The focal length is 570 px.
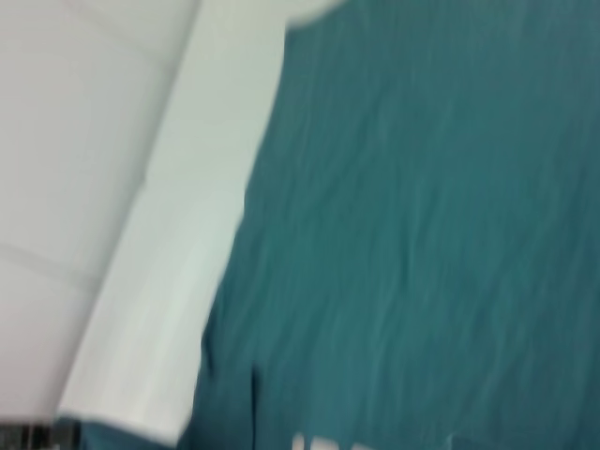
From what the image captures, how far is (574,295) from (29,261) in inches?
31.66

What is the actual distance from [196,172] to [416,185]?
407mm

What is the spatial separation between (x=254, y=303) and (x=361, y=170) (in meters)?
0.16

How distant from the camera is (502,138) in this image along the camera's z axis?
0.39m

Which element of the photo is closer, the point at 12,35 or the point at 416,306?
the point at 416,306

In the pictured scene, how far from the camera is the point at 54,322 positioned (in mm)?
902

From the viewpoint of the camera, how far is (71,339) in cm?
91.7

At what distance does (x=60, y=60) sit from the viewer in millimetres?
894

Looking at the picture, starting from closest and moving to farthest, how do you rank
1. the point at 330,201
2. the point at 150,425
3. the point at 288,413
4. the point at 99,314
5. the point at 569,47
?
the point at 569,47, the point at 288,413, the point at 330,201, the point at 150,425, the point at 99,314

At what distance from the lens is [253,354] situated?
20.05 inches

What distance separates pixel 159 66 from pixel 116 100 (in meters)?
0.10

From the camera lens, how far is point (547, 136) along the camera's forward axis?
0.36 metres

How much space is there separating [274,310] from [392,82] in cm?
23.0

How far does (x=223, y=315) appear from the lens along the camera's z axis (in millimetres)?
569

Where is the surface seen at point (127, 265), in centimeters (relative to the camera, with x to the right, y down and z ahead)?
(-25.8, 5.5, 82.8)

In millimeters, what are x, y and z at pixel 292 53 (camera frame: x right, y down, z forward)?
(-15, -205, 672)

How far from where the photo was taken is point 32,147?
87.3cm

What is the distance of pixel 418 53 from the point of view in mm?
495

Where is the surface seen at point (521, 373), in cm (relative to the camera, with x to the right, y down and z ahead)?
(12.0, 8.1, 31.7)

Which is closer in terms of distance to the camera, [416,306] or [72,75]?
[416,306]

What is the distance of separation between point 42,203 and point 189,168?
268 mm

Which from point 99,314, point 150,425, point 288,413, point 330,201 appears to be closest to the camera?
point 288,413

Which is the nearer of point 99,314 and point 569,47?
point 569,47
